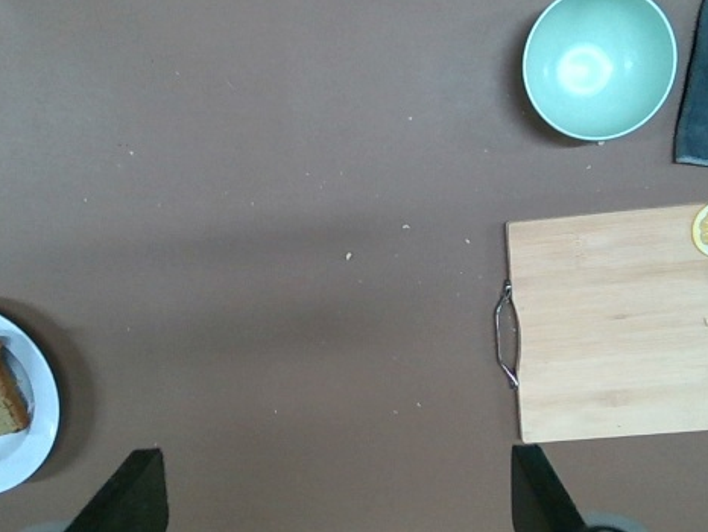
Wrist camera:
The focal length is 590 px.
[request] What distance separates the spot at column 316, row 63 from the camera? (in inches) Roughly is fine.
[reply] approx. 23 in
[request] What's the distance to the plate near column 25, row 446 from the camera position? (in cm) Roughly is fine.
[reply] approx. 66 cm
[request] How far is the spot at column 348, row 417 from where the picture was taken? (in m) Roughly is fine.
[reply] approx. 0.65 m
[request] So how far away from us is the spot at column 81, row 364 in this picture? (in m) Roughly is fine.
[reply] approx. 0.67 m
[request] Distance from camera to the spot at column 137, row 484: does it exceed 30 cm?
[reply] no
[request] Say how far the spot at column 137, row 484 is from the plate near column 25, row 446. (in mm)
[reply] approx. 633 mm
